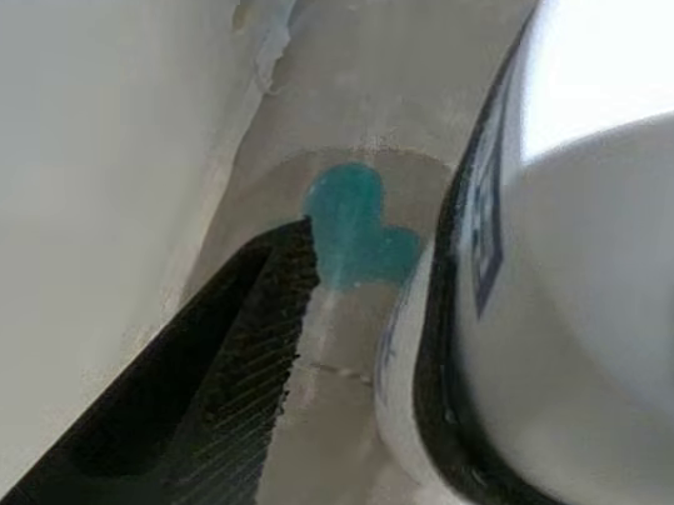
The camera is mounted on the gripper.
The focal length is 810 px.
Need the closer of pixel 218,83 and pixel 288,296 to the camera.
Pixel 288,296 is nearer.
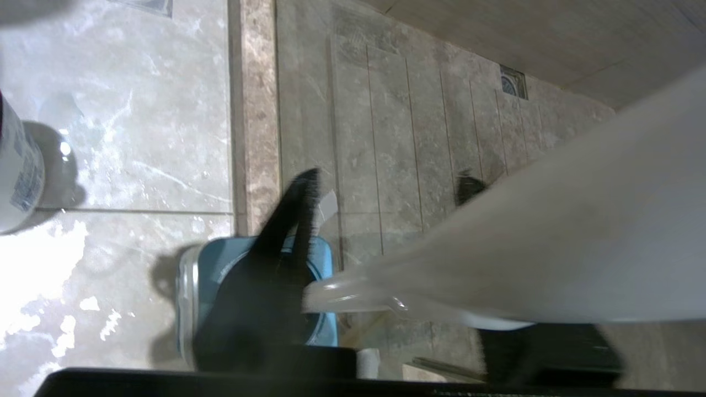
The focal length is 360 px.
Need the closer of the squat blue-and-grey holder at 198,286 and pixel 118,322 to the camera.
The squat blue-and-grey holder at 198,286 is nearer.
